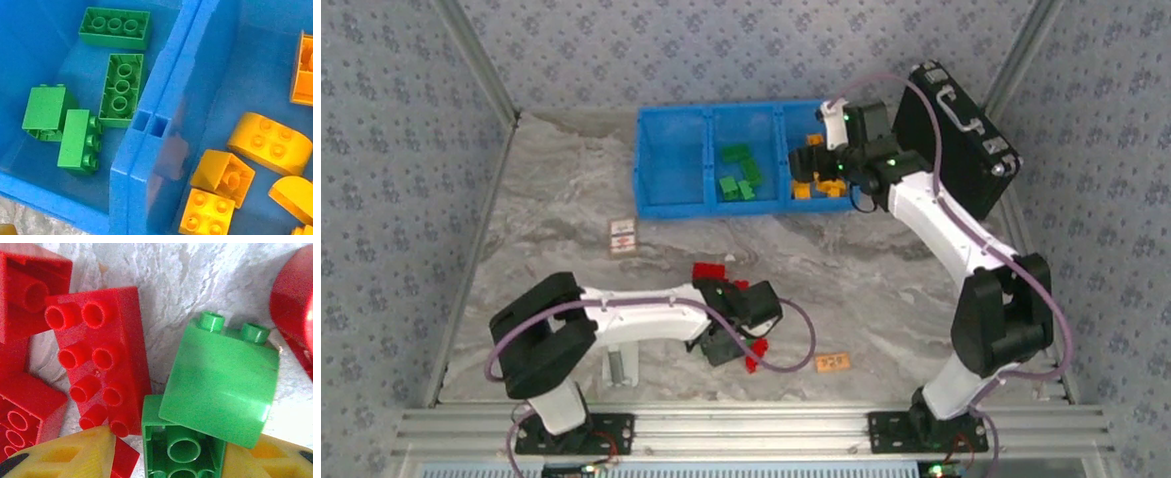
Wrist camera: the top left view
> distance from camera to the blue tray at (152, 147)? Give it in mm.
Close to 202 millimeters.
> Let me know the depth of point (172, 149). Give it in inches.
Around 8.9 inches.
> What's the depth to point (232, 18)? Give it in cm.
That's 29.4 centimeters.
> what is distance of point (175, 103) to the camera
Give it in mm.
It's about 209 millimeters away.
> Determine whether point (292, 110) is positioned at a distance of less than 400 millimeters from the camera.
Yes.
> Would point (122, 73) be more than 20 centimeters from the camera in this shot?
Yes.
